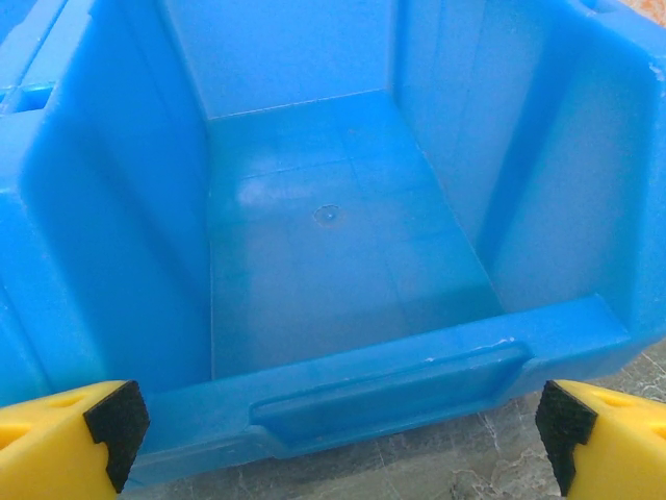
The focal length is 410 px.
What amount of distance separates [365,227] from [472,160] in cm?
6.0

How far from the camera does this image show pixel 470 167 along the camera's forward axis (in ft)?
0.60

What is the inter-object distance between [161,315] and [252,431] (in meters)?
0.05

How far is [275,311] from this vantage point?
181mm

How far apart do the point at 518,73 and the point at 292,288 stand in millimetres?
124

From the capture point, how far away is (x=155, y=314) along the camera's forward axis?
12.3 cm

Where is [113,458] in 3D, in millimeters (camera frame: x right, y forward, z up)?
(-46, 83, -44)

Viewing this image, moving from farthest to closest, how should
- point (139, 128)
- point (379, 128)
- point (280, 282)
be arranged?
point (379, 128), point (280, 282), point (139, 128)

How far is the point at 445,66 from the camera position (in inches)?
7.54

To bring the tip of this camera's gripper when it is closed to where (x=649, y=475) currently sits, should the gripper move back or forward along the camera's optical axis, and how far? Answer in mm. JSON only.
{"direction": "back", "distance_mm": 31}

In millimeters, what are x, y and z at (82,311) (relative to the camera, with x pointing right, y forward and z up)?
(-54, 86, -14)

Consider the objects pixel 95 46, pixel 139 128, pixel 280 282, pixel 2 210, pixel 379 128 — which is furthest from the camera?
pixel 379 128

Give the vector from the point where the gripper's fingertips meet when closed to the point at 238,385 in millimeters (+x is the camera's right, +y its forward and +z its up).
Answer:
(-26, 13, -1)

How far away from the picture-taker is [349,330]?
0.17 meters

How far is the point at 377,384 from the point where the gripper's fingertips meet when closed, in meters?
0.02

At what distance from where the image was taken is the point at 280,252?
202 millimetres

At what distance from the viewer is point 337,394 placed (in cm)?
10.5

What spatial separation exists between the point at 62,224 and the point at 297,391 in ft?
0.22

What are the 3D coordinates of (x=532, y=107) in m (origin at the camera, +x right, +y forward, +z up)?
(0.063, 0.131, 0.045)

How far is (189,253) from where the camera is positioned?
0.562ft

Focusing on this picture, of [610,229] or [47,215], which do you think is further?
[610,229]

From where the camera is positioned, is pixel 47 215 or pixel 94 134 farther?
pixel 94 134

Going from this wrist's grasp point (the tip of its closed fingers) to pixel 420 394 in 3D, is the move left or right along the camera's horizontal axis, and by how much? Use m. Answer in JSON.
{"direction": "right", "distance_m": 0.023}

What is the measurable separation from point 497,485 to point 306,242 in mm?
128

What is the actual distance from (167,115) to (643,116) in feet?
0.57

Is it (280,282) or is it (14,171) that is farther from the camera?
(280,282)

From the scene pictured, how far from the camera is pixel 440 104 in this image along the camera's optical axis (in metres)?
0.20
